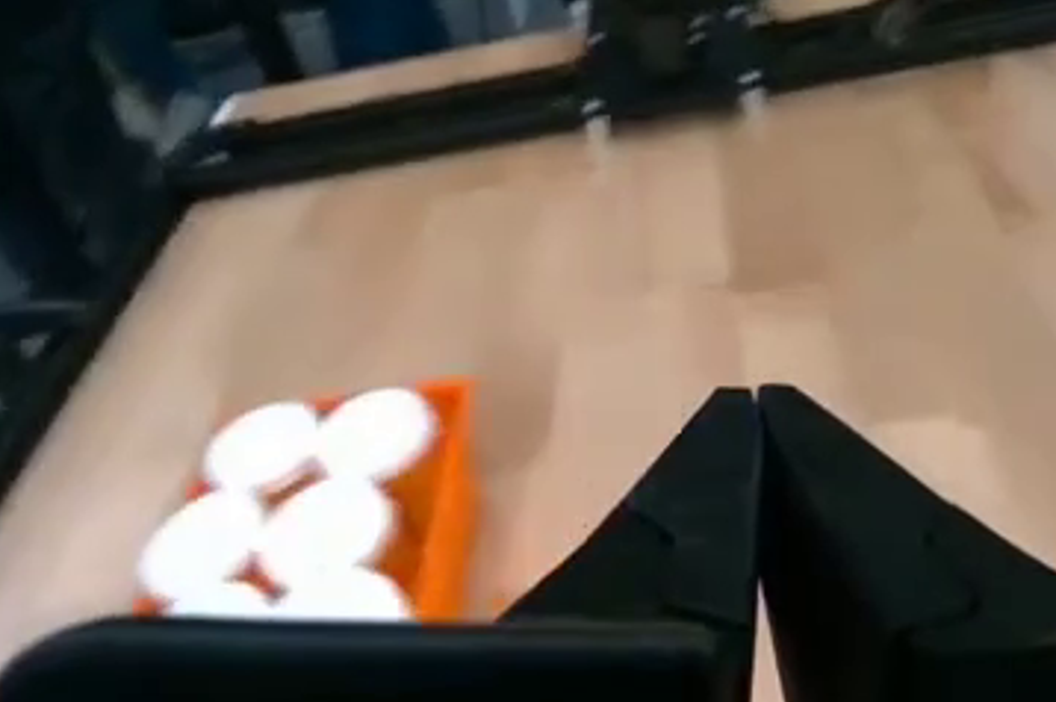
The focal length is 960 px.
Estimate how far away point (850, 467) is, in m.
0.082
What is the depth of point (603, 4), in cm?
63.0
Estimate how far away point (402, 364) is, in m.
0.502
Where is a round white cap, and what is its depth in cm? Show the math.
Pixel: (199, 547)
Endpoints: (140, 575), (264, 513)
Apparent size = √((264 − 140)² + (575 − 513)²) = 139 px
Physical size ≈ 4.7 cm
Depth = focal length × physical size / apparent size = 960 × 4.7 / 139 = 32.5 cm
